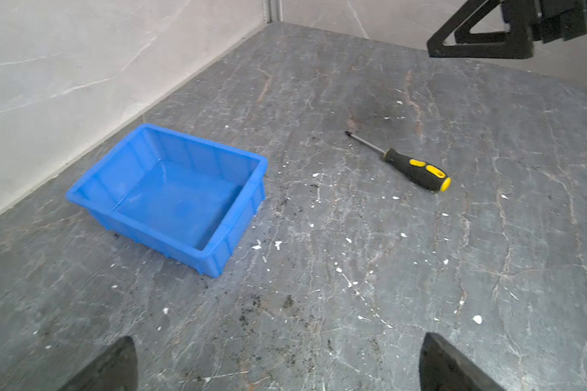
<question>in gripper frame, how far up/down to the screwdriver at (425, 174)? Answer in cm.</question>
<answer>down: 5.0 centimeters</answer>
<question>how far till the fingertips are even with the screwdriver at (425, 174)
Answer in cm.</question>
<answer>26.9 centimeters</answer>
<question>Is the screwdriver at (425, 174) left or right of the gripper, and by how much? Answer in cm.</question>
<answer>right: 18.8 centimeters</answer>
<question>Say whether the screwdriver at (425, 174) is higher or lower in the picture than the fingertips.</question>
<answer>higher</answer>
